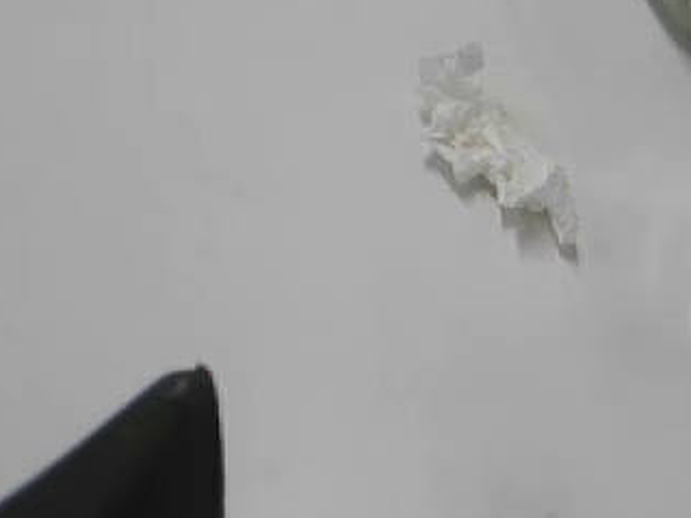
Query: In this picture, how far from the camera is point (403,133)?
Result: Its depth is about 0.444m.
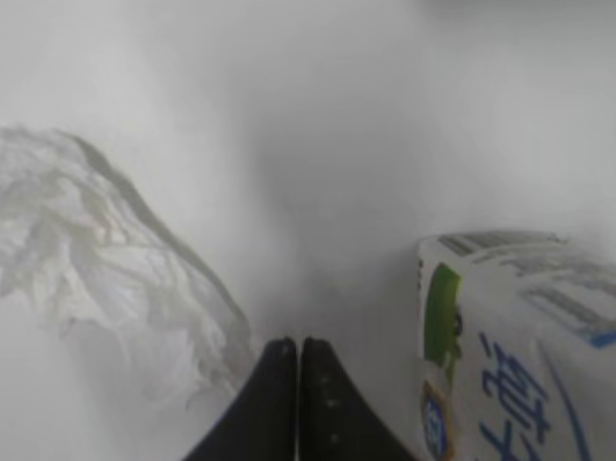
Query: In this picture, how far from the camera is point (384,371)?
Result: Its depth is about 0.172m.
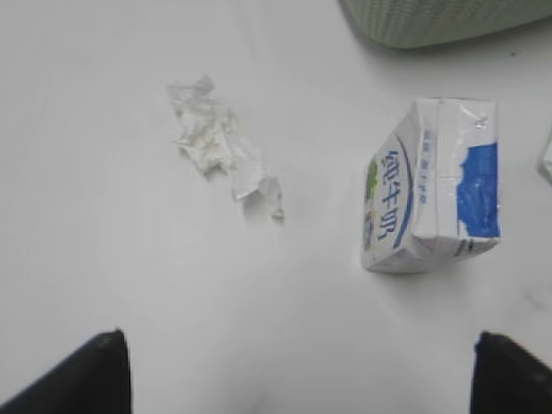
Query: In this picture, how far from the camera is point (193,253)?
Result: Its depth is about 0.350m.
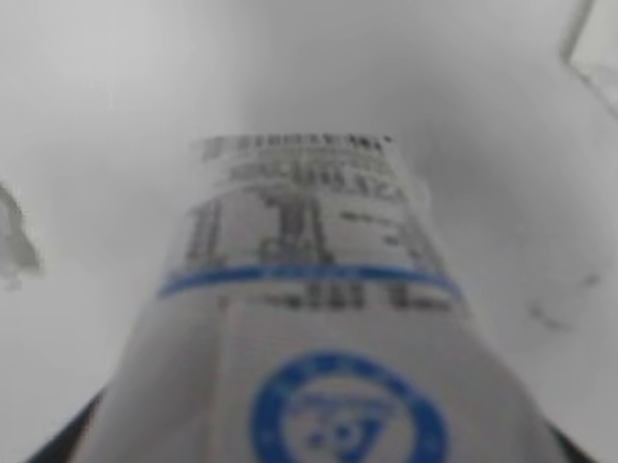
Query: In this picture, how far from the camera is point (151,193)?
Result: Its depth is about 0.234m.
